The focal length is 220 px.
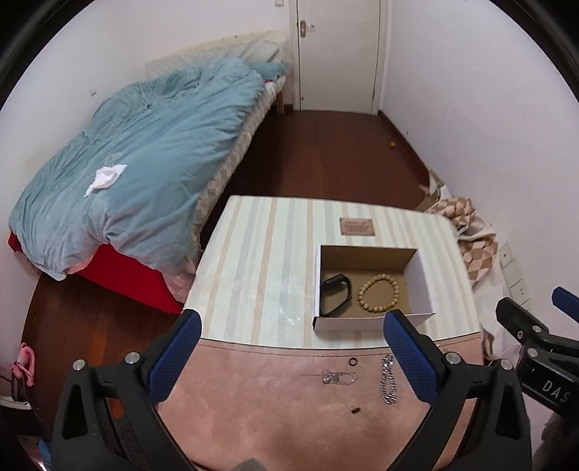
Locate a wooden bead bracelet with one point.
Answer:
[379, 292]

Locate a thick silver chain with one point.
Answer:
[388, 380]

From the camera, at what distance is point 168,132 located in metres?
0.536

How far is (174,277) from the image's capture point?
1.536 ft

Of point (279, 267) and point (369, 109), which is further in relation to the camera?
point (369, 109)

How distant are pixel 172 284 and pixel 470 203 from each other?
113.3cm

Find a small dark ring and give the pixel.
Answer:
(353, 361)

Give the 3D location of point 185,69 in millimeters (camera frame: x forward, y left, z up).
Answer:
(1237, 871, 1457)

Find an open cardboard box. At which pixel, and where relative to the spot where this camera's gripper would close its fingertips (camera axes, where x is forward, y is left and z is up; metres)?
(423, 283), offset (0.178, -0.213, -0.025)

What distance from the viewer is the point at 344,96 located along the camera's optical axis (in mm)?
1927

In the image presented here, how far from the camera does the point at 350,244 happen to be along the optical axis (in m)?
0.436

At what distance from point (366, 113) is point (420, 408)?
2.593m

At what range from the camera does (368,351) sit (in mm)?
307

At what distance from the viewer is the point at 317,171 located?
1.347m

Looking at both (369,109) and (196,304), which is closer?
(196,304)

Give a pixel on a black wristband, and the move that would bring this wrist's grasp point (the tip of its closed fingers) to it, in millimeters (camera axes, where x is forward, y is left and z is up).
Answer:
(336, 295), offset (237, -78, -50)

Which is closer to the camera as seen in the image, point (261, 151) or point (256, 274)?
point (256, 274)

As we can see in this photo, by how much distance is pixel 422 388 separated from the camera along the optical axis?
6.1 centimetres

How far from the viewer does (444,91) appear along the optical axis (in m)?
0.836

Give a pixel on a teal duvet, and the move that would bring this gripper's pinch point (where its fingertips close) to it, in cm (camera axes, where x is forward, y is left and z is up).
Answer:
(126, 174), offset (23.4, 35.5, 18.9)

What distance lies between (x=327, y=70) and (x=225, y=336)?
238.9 centimetres

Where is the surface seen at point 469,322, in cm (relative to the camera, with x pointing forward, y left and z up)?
(31.0, -34.8, -14.9)

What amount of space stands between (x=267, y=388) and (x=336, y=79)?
2.467 metres
